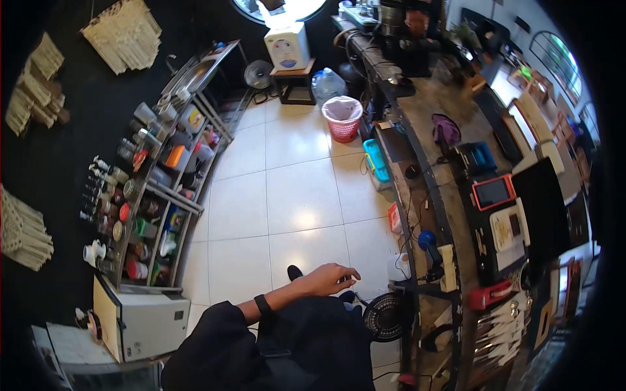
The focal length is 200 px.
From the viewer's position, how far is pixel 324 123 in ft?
6.556

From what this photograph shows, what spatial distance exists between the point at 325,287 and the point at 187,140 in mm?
1775

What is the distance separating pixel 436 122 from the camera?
2.100 feet

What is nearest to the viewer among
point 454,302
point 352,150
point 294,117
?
point 454,302

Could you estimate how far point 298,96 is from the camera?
221.5 centimetres

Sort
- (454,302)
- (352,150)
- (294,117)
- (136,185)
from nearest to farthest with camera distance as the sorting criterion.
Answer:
(454,302), (136,185), (352,150), (294,117)

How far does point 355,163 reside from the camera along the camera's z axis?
1715mm

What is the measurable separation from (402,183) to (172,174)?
68.87 inches

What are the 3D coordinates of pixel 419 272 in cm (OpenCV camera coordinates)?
(64.0, 41.1, 87.4)

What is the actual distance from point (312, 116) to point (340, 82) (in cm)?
54.2

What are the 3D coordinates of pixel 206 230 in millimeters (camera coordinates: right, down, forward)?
(-939, 348, 1826)

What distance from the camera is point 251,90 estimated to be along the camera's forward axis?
2.356 m

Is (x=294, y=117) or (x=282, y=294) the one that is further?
(x=294, y=117)

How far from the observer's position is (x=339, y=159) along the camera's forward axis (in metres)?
1.759

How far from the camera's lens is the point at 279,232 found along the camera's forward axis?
5.460 feet

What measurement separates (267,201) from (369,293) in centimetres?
116.4

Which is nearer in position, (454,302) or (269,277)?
(454,302)

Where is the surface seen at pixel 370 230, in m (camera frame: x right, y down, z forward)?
(0.559, 0.278, 1.508)

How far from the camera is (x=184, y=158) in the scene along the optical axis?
5.049 feet

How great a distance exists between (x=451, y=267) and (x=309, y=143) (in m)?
1.775

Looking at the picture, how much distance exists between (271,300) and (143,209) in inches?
61.61

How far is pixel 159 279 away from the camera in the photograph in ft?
4.823

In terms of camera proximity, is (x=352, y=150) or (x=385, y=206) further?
(x=352, y=150)
